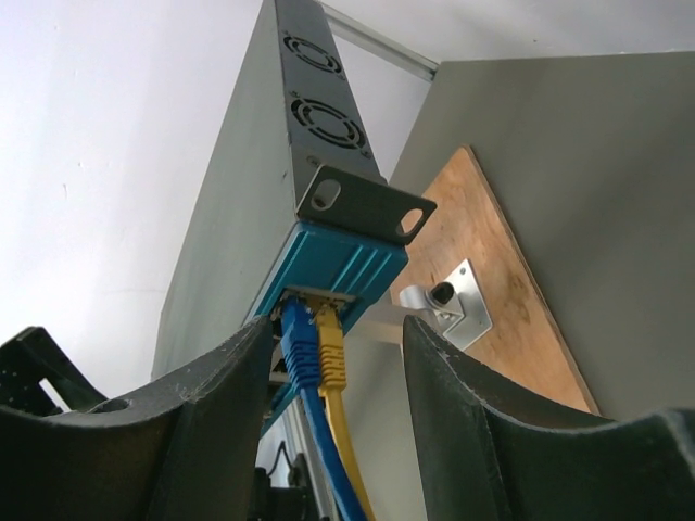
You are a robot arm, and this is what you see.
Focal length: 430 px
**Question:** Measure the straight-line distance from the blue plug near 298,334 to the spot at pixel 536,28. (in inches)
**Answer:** Approximately 17.5 inches.

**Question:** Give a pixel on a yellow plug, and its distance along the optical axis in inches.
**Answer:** 329,347, 6.0 inches

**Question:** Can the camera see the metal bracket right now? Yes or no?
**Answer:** Yes.

